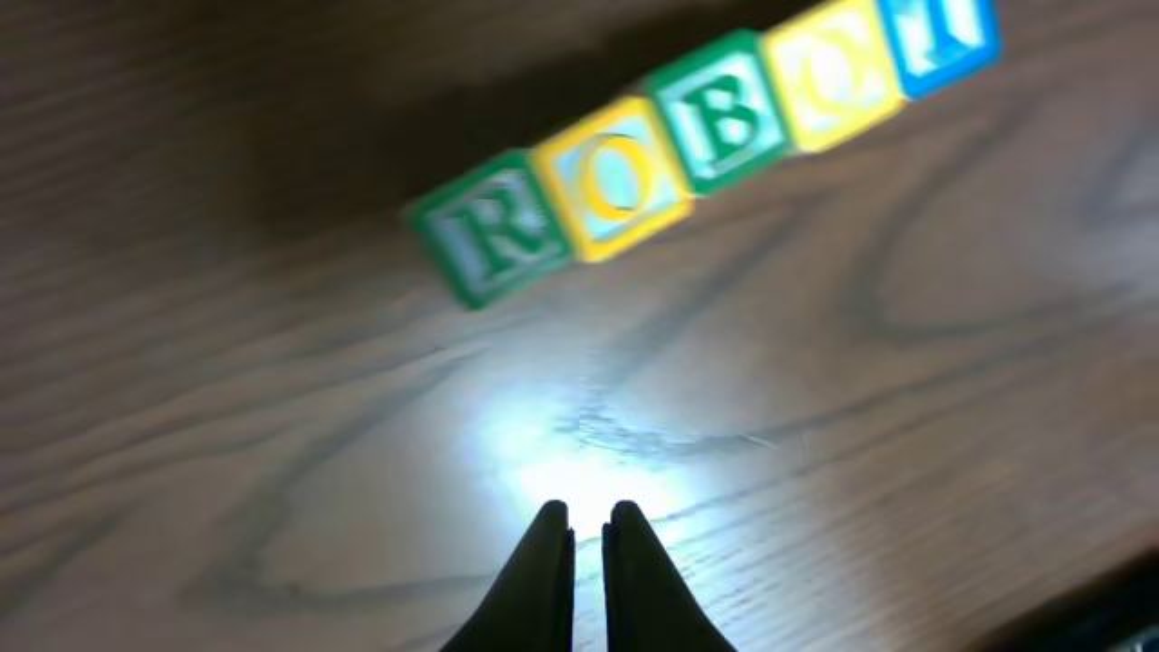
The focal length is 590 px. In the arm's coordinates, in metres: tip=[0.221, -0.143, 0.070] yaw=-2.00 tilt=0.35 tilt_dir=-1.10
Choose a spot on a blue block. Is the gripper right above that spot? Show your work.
Blue block: at (944, 29)
Going straight down, the gripper lands at: (519, 390)
Error right in the picture ≈ 0.102 m
Error up in the picture ≈ 0.099 m
Picture right, in the arm's axes = (cos(yaw), sin(yaw)) = (cos(-2.00), sin(-2.00)) = (-0.416, -0.909)
Picture up, in the arm's axes = (-sin(yaw), cos(yaw)) = (0.909, -0.416)
Move = error right × picture right + error up × picture up = 0.102 × (-0.416, -0.909) + 0.099 × (0.909, -0.416) = (0.048, -0.134) m
Target = tip + move = (0.221, -0.143) + (0.048, -0.134) = (0.269, -0.277) m
Length of the move = √(0.048² + (-0.134)²) = 0.142 m
Lined up (within 0.02 m)? 0.142 ≥ 0.02, so no
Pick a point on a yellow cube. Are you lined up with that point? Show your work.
Yellow cube: at (826, 51)
Going straight down, the gripper lands at: (519, 390)
Error right in the picture ≈ 0.070 m
Error up in the picture ≈ 0.092 m
Picture right, in the arm's axes = (cos(yaw), sin(yaw)) = (cos(-2.00), sin(-2.00)) = (-0.416, -0.909)
Picture up, in the arm's axes = (-sin(yaw), cos(yaw)) = (0.909, -0.416)
Move = error right × picture right + error up × picture up = 0.070 × (-0.416, -0.909) + 0.092 × (0.909, -0.416) = (0.055, -0.102) m
Target = tip + move = (0.221, -0.143) + (0.055, -0.102) = (0.276, -0.245) m
Length of the move = √(0.055² + (-0.102)²) = 0.116 m
Lined up (within 0.02 m)? 0.116 ≥ 0.02, so no
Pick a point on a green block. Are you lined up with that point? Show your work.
Green block: at (710, 91)
Going straight down, the gripper lands at: (519, 390)
Error right in the picture ≈ 0.041 m
Error up in the picture ≈ 0.080 m
Picture right, in the arm's axes = (cos(yaw), sin(yaw)) = (cos(-2.00), sin(-2.00)) = (-0.416, -0.909)
Picture up, in the arm's axes = (-sin(yaw), cos(yaw)) = (0.909, -0.416)
Move = error right × picture right + error up × picture up = 0.041 × (-0.416, -0.909) + 0.080 × (0.909, -0.416) = (0.056, -0.071) m
Target = tip + move = (0.221, -0.143) + (0.056, -0.071) = (0.277, -0.214) m
Length of the move = √(0.056² + (-0.071)²) = 0.090 m
Lined up (within 0.02 m)? 0.090 ≥ 0.02, so no
